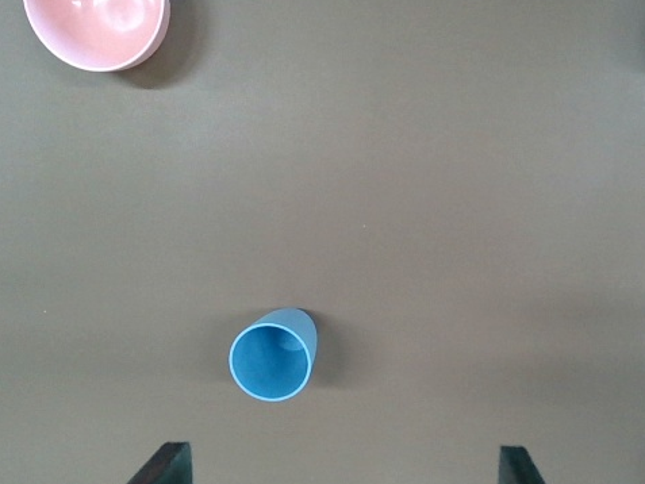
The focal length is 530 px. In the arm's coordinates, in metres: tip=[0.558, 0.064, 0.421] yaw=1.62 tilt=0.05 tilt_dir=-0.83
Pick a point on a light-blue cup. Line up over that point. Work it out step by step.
Light-blue cup: at (271, 357)
Spot straight below the gripper: (387, 264)
Gap right in the picture ~ -0.126 m
Gap up in the picture ~ -0.095 m
Picture right, in the arm's axes = (cos(yaw), sin(yaw)) = (cos(1.62), sin(1.62)) = (-0.049, 0.999)
Picture up, in the arm's axes = (-sin(yaw), cos(yaw)) = (-0.999, -0.049)
Move = gap right * picture right + gap up * picture up = -0.126 * (-0.049, 0.999) + (-0.095) * (-0.999, -0.049) = (0.101, -0.121) m
Target = tip + move = (0.558, 0.064) + (0.101, -0.121) = (0.659, -0.057) m
Length of the move = sqrt(0.101**2 + (-0.121)**2) = 0.158 m
Already lined up (within 0.02 m)? 0.158 >= 0.02, so no
